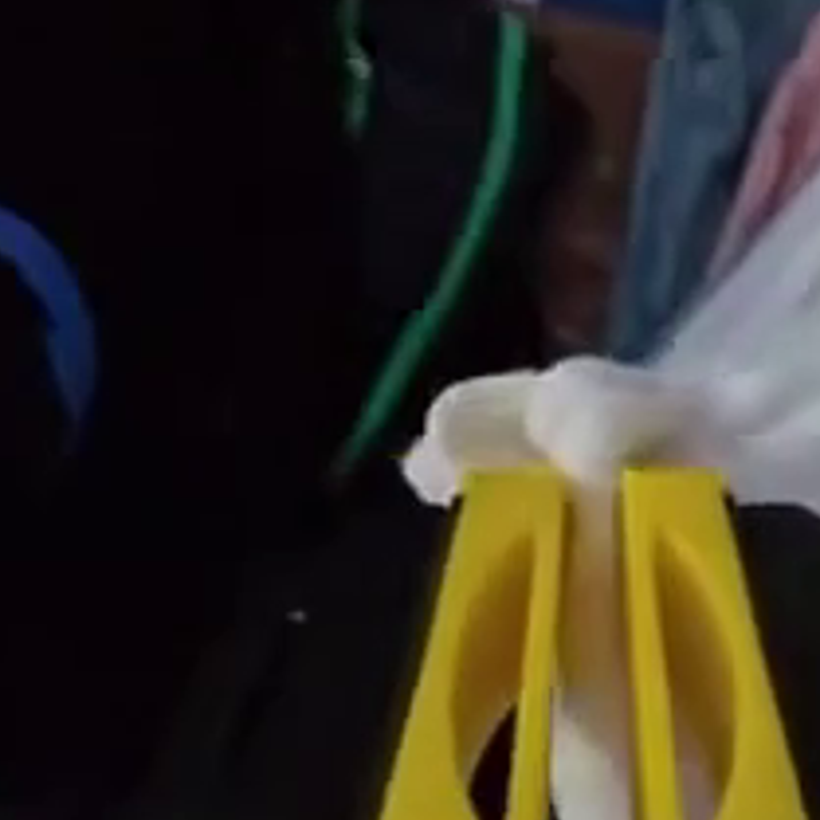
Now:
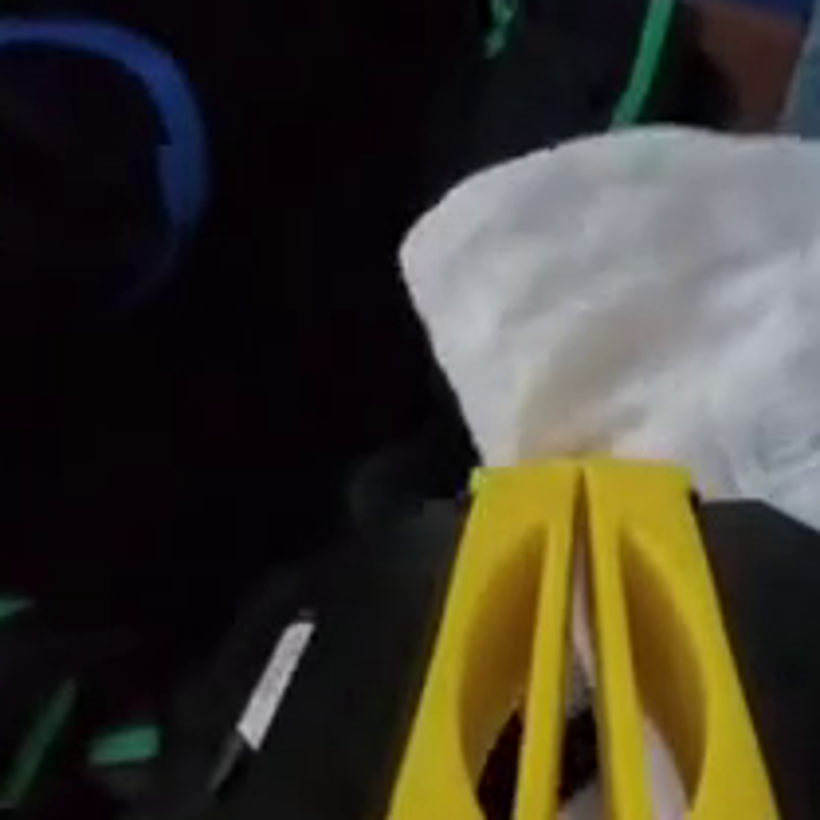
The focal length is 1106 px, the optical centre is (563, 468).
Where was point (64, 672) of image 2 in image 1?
out of view
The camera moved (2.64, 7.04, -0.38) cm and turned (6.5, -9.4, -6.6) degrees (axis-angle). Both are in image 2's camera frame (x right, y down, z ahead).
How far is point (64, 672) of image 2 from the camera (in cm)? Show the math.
Same point in image 1: out of view, so can't triangulate
Depth by eye ≈ 31.8 cm
